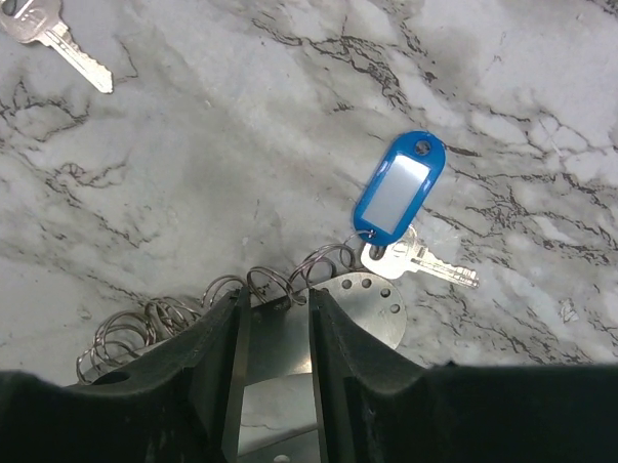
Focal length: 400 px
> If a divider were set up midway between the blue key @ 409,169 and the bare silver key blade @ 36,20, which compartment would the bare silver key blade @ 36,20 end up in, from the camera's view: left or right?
left
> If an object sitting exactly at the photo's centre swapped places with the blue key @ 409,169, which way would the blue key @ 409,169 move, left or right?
left
